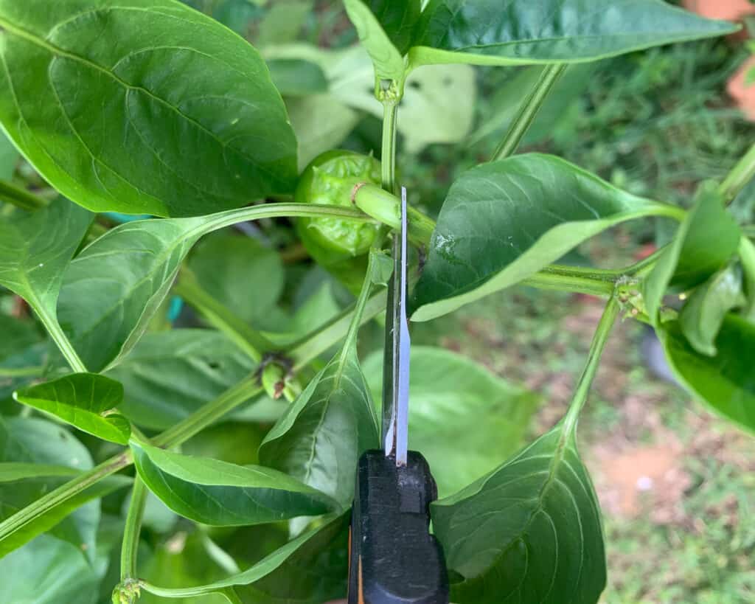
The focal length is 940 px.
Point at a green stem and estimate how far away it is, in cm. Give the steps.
Position in the image: (276, 214)
Endpoints: (187, 236), (370, 217)
Span in pixels = sqrt((370 - 187)^2 + (236 - 217)^2) = 184 px
Real span: about 4.3 cm
Depth = focal length * real span / span in pixels = 940 * 4.3 / 184 = 22.0 cm
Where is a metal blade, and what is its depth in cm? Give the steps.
Position in the image: (398, 352)
Endpoints: (396, 464), (402, 187)
Span in pixels = sqrt((402 - 396)^2 + (464 - 187)^2) = 277 px
Real span: about 6.2 cm
Depth = focal length * real span / span in pixels = 940 * 6.2 / 277 = 21.0 cm
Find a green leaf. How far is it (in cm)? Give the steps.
Position in the image: (516, 226)
Endpoints: (414, 290), (670, 206)
Span in pixels = sqrt((670 - 414)^2 + (290 - 206)^2) = 269 px
Real span: about 5.5 cm
Depth = focal length * real span / span in pixels = 940 * 5.5 / 269 = 19.2 cm
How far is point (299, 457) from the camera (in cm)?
23.0
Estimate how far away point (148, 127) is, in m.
0.217
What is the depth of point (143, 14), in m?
0.202
